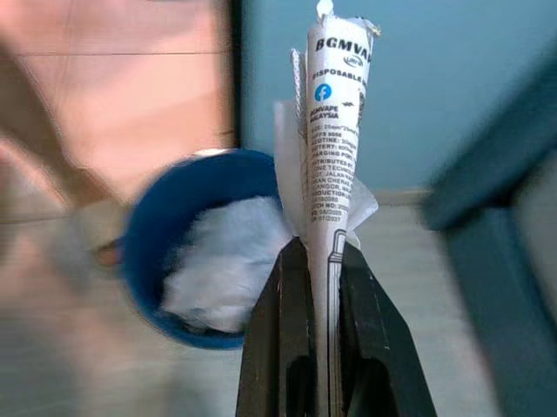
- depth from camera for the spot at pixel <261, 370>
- Somewhere near 2.5 in.
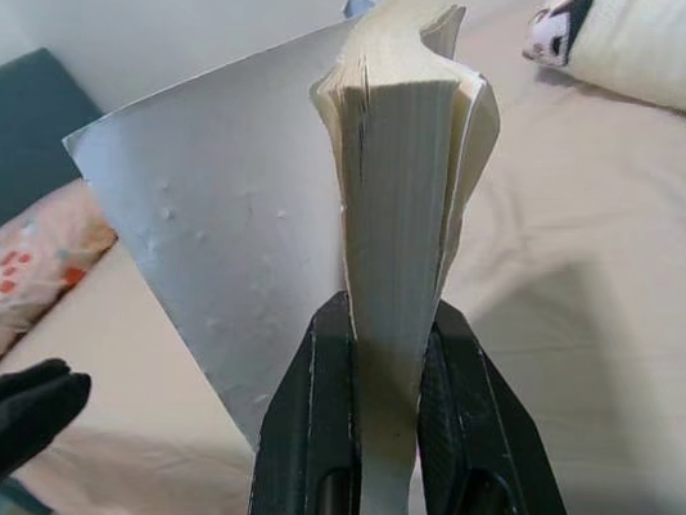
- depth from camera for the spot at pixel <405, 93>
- Somewhere near 2.6 in.
